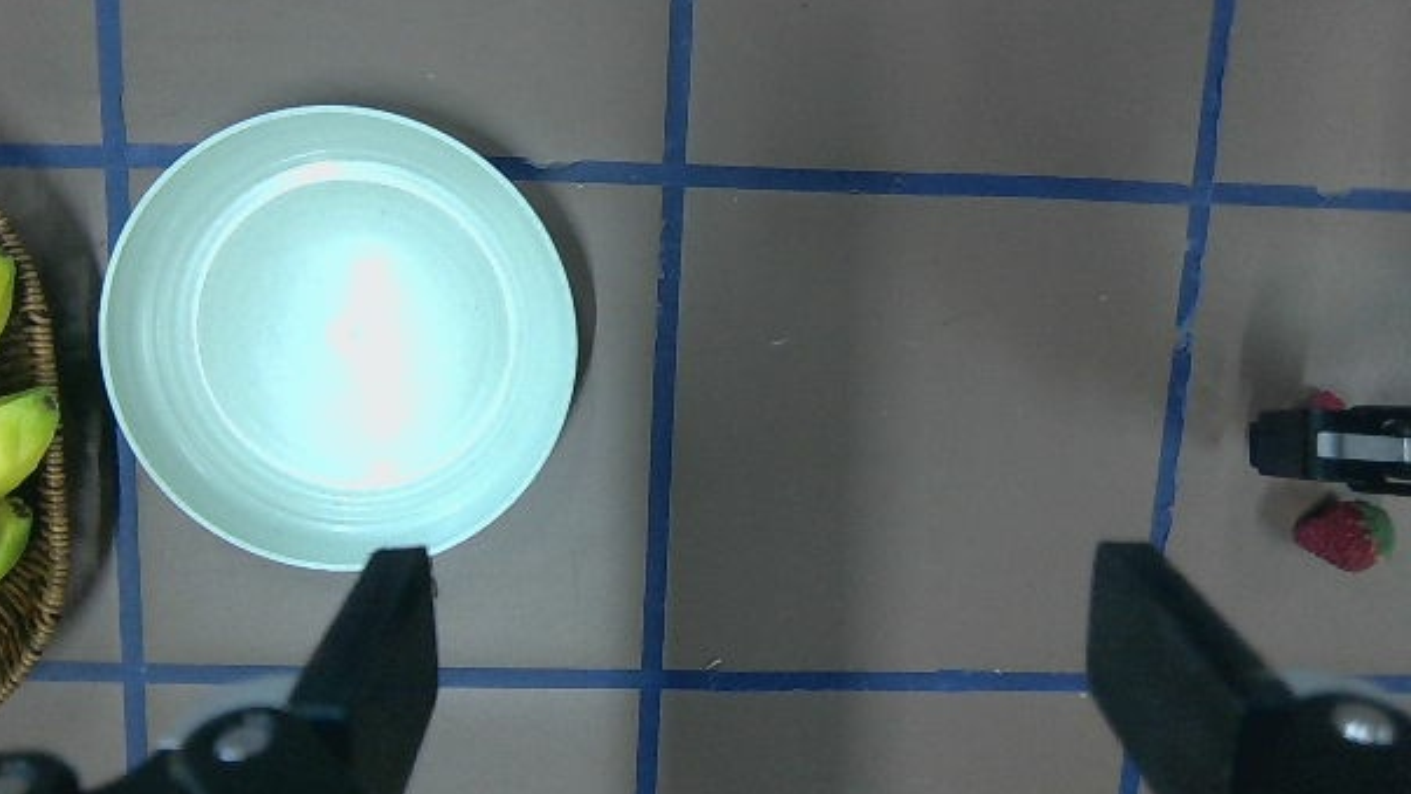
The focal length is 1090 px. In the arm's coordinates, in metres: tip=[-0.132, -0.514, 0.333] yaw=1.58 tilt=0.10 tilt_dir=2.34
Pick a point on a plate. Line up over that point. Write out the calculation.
Plate: pixel (338, 333)
Going straight down, the gripper lands at: (668, 292)
Error right in the picture: about -0.143 m
Error up in the picture: about -0.015 m
Picture right, in the arm's axes = (cos(yaw), sin(yaw)) = (cos(1.58), sin(1.58)) = (-0.009, 1.000)
Picture up, in the arm's axes = (-sin(yaw), cos(yaw)) = (-1.000, -0.009)
Move = error right * picture right + error up * picture up = -0.143 * (-0.009, 1.000) + (-0.015) * (-1.000, -0.009) = (0.016, -0.143) m
Target = tip + move = (-0.132, -0.514) + (0.016, -0.143) = (-0.116, -0.657) m
Length of the move = sqrt(0.016^2 + (-0.143)^2) = 0.144 m
Lined up already (within 0.02 m)? 0.144 >= 0.02, so no
